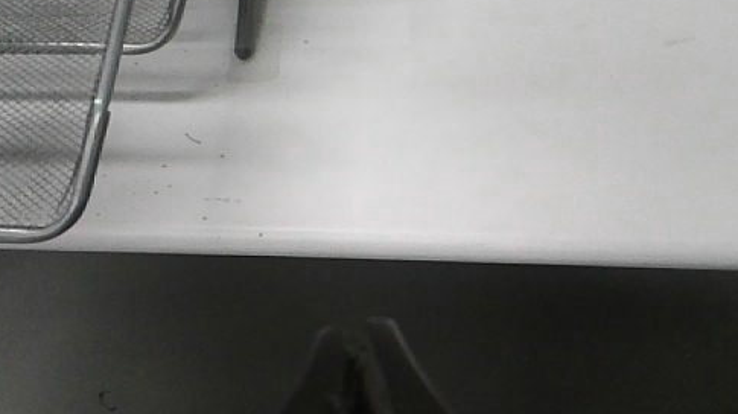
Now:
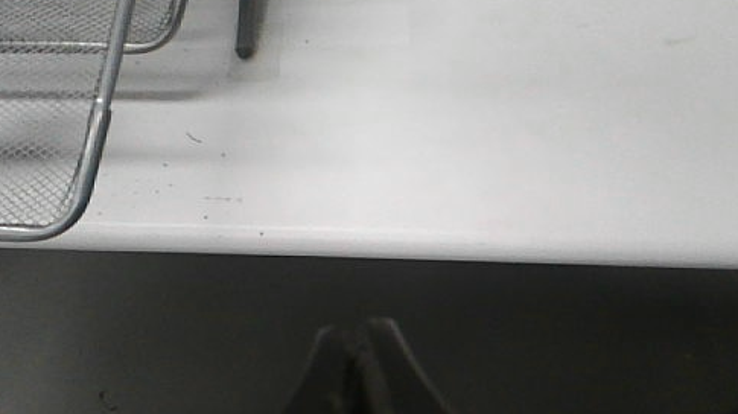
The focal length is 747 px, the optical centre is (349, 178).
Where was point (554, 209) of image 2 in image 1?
[554, 210]
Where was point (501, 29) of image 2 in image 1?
[500, 30]
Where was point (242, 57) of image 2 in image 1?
[241, 57]
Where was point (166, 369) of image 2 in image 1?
[166, 369]
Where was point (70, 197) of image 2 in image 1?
[68, 198]
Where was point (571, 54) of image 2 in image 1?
[570, 54]
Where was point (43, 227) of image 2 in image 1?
[41, 228]
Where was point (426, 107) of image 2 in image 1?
[426, 108]
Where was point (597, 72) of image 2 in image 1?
[596, 73]
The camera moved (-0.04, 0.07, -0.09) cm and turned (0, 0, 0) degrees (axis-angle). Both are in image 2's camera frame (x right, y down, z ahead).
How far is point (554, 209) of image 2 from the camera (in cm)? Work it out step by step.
Same point in image 1: (554, 210)
Lens distortion: small
With the camera's turn undone = (554, 210) rotated by (0, 0, 0) degrees = (554, 210)
Parallax in y = 210 - 209 = 1 px, too small to triangulate
Depth ≈ 38.1 cm
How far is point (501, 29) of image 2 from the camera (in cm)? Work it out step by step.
Same point in image 1: (500, 30)
Lens distortion: small
With the camera's turn undone = (500, 30) rotated by (0, 0, 0) degrees = (500, 30)
Parallax in x = 500 - 501 = -1 px, too small to triangulate
Depth ≈ 43.2 cm
